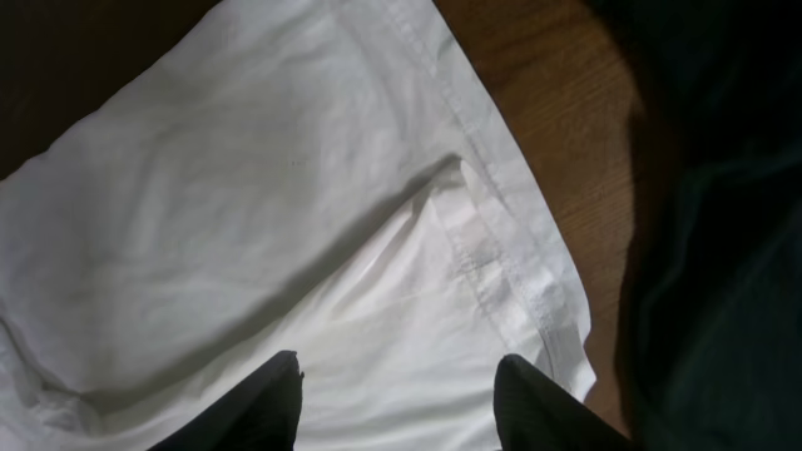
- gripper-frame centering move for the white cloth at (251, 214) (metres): 0.088 to the left, 0.024 down
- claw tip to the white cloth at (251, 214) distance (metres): 0.176
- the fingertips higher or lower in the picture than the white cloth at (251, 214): lower
